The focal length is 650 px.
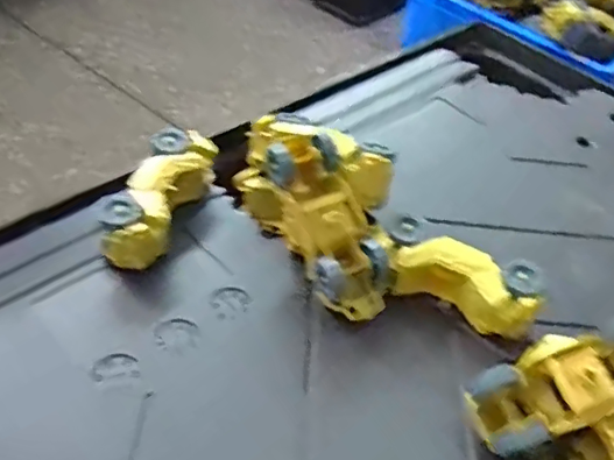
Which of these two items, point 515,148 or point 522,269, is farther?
point 515,148

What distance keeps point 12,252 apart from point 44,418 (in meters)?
0.190

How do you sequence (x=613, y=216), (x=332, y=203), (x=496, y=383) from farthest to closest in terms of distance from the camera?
(x=613, y=216) → (x=332, y=203) → (x=496, y=383)

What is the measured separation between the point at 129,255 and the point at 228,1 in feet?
2.728

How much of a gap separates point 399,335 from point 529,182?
11.93 inches

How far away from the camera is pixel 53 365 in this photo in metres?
0.546

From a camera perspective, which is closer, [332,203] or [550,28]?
[332,203]

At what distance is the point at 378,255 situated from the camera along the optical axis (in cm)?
57.6

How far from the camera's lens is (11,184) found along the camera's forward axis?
93.0 cm

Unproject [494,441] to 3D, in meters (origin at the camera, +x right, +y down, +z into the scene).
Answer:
(0.142, 0.160, 0.491)

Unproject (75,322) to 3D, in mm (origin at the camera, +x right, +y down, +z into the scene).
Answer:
(-205, 81, 574)

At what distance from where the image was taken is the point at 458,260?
0.583 m

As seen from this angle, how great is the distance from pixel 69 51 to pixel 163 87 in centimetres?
18.9

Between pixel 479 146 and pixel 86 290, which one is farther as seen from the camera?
pixel 479 146

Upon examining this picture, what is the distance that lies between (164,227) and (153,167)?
0.081 metres

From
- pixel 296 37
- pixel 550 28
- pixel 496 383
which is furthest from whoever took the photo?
pixel 296 37

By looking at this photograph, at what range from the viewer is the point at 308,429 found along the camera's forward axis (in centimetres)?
51.8

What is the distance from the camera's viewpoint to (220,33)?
129.0 cm

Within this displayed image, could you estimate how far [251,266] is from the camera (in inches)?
25.21

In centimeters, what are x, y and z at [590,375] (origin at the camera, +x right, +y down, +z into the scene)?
(21.1, 10.8, 48.3)

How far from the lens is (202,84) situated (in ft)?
4.361

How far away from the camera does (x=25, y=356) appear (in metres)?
0.549

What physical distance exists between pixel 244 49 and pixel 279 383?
0.941m
